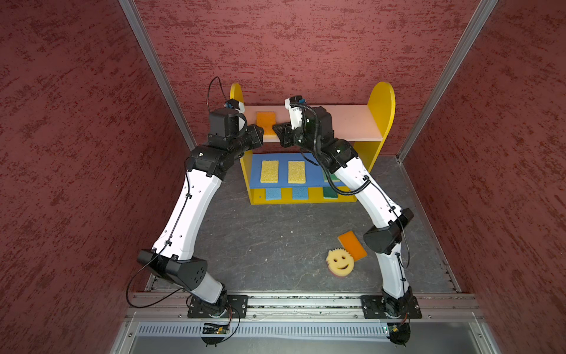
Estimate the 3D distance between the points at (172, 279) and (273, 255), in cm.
47.3
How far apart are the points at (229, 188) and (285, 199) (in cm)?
30.0
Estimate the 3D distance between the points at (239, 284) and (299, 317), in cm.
24.5
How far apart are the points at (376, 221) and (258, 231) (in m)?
0.550
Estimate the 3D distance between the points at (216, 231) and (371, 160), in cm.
71.4
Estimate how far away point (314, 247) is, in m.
0.897
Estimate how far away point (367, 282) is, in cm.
81.2
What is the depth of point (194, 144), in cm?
119.8
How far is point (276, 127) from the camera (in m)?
0.698
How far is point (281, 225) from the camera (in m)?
0.959
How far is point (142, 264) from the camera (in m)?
0.408
